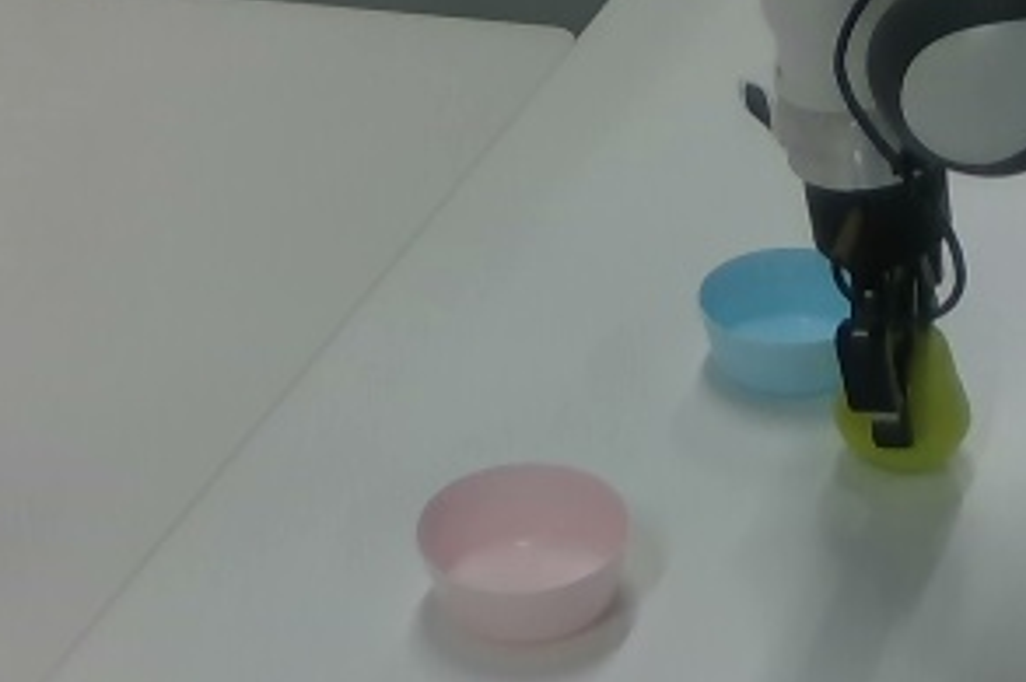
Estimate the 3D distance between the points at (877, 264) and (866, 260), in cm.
0.6
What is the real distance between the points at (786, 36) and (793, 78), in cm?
2.4
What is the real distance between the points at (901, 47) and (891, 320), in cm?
22.8
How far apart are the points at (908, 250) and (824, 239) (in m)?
0.045
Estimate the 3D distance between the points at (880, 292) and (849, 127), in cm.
10.5
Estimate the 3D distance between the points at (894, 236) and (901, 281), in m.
0.044
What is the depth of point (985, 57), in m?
0.916
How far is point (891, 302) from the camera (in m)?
1.132
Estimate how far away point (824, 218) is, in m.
1.120
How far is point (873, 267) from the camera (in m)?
1.121
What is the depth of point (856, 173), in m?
1.078
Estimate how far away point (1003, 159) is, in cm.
94.8
